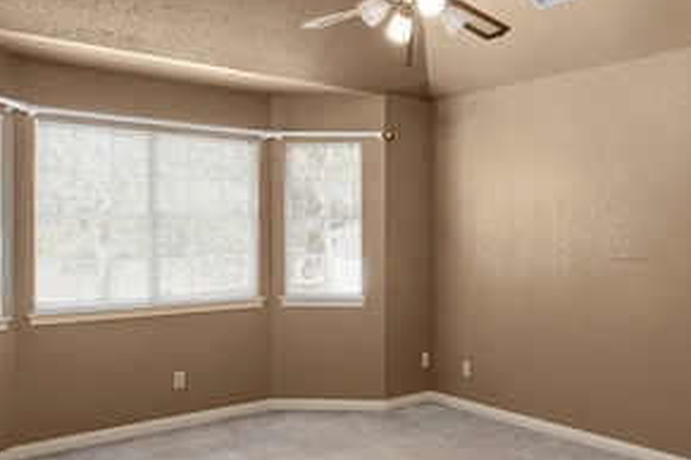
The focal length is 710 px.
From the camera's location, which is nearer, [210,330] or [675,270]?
[675,270]

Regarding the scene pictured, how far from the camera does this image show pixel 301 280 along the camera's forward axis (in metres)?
5.82

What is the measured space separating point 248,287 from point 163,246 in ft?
2.42

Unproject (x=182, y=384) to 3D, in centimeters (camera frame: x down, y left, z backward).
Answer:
(116, 117, -536)

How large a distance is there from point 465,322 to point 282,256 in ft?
5.16

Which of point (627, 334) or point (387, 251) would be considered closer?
point (627, 334)

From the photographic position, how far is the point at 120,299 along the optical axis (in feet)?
17.1

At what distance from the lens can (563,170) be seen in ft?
16.0

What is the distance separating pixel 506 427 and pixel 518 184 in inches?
71.8

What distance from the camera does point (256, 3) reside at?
439cm

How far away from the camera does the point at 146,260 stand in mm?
5331

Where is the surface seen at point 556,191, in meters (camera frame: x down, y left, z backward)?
(-0.27, -1.52, -4.91)

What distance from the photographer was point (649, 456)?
13.8 feet

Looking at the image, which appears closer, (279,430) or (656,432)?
(656,432)

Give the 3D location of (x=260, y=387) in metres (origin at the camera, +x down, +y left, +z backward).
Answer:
(1.27, 0.65, -5.73)

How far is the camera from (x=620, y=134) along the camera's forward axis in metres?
4.47

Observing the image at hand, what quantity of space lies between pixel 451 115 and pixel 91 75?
8.73 feet

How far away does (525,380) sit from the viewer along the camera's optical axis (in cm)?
510

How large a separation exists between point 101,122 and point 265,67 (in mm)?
1167

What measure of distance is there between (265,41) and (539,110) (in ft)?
6.44

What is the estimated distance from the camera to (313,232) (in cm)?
582
